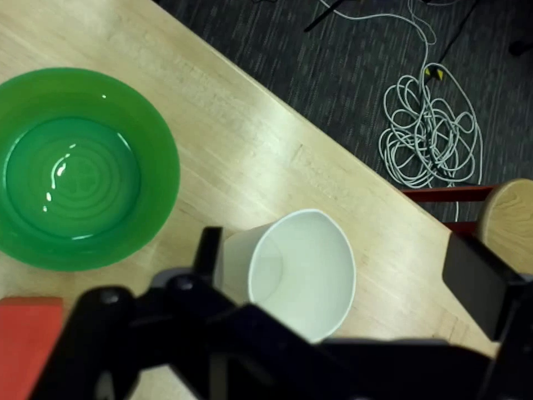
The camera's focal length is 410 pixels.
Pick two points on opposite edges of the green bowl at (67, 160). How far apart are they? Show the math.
Real span ~ 11.8 cm
Opposite edges: (66, 68), (66, 270)
Span in pixels = 270 - 68 = 202 px
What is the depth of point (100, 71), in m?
0.296
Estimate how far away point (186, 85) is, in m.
0.323
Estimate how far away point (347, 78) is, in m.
1.711
